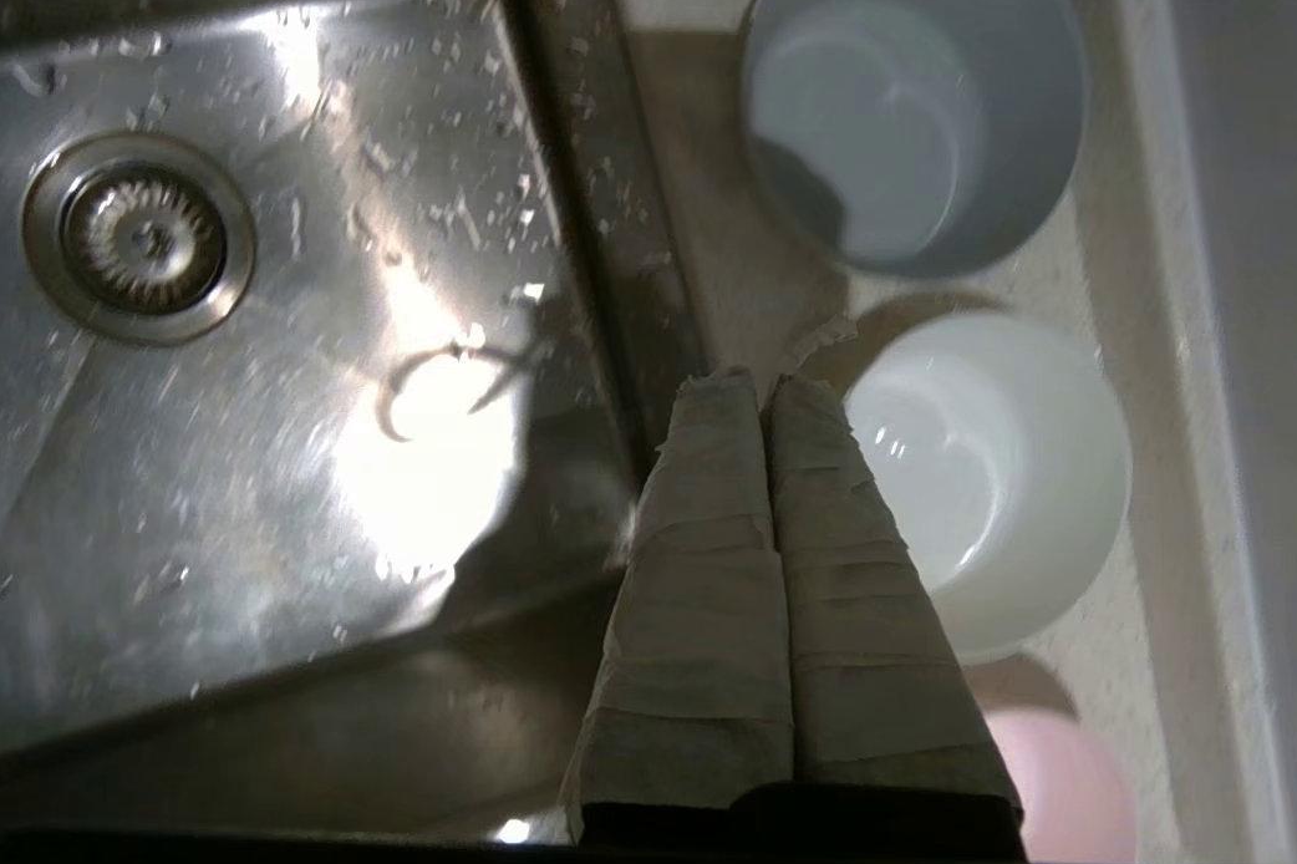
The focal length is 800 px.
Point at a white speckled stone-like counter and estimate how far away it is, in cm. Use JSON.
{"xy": [739, 262], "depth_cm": 30.1}
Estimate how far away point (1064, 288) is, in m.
0.323
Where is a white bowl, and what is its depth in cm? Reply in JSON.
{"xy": [992, 474], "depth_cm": 32.7}
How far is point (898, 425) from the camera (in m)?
0.316
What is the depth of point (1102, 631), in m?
0.338
